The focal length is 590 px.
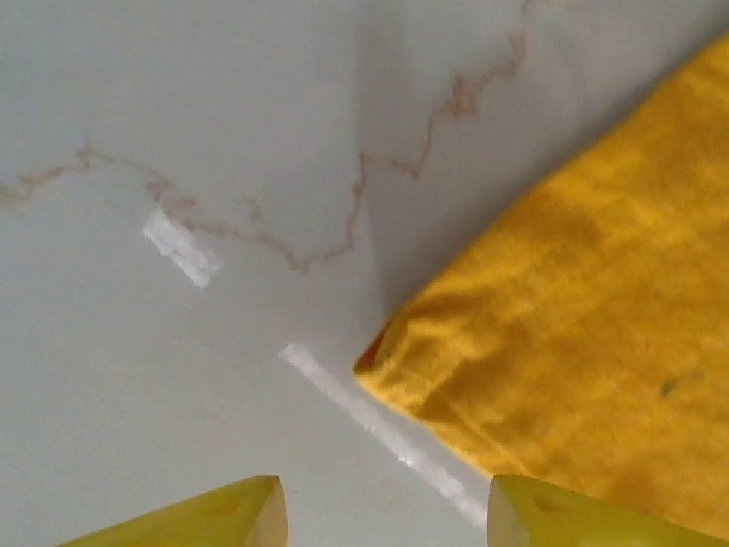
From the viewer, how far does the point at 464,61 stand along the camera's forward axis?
10.4 centimetres

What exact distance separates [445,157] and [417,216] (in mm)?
12

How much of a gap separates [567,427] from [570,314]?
0.086 feet

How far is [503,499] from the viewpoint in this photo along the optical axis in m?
0.082

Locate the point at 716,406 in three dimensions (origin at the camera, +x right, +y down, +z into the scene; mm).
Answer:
(74, 28, 122)

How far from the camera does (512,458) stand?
0.127 m

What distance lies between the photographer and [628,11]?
3.93 inches

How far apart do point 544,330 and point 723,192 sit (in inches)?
1.62

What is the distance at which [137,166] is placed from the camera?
112 millimetres

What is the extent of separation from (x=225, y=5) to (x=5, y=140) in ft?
0.162

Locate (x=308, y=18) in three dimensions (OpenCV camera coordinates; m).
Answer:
(-0.010, -0.044, 0.103)

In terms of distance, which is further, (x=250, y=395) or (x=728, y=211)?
(x=250, y=395)

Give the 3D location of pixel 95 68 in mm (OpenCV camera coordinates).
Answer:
(-48, -37, 107)

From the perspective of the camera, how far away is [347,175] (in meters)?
0.111

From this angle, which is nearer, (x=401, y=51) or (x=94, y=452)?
(x=401, y=51)

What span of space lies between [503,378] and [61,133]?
0.098 m

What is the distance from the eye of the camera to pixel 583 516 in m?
0.073

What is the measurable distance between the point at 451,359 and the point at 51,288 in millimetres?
83

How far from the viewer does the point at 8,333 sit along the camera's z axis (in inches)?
4.94

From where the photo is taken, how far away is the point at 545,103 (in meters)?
0.105

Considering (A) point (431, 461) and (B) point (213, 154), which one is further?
(A) point (431, 461)
